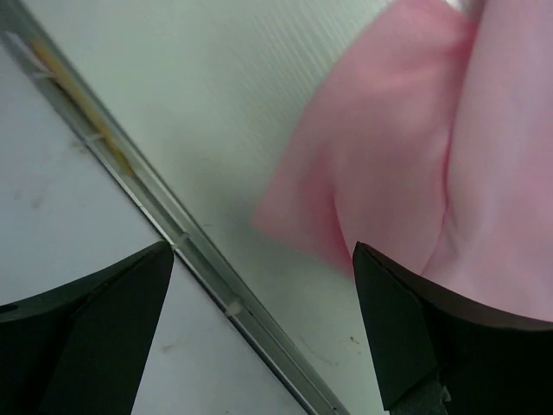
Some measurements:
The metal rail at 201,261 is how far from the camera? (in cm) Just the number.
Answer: 24.7
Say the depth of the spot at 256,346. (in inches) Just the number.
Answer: 10.3
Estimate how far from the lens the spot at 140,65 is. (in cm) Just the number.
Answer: 20.3
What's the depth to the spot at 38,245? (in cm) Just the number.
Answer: 29.2
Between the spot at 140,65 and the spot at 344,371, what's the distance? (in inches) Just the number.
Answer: 9.8
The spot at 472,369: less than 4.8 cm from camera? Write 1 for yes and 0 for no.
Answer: 0
